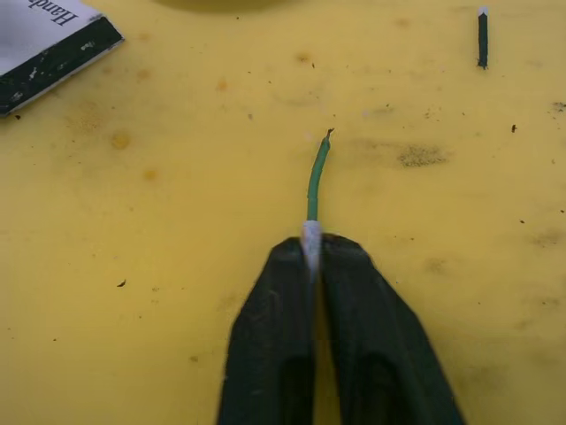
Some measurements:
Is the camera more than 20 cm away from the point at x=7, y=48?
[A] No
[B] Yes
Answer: [A]
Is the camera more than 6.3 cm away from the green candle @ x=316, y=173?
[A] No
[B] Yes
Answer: [B]
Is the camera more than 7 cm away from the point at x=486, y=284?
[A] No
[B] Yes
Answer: [B]
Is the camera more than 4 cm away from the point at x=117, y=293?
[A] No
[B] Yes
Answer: [B]
